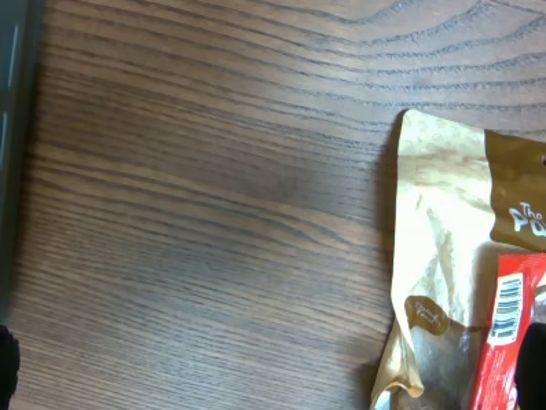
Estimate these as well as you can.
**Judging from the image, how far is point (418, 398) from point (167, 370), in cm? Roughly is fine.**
~14 cm

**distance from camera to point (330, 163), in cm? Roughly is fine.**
~24 cm

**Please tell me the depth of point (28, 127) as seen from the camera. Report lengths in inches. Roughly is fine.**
~9 in

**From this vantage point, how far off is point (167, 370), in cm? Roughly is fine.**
~27 cm

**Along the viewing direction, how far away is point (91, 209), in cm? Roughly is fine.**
~24 cm

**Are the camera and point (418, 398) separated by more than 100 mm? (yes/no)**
Yes

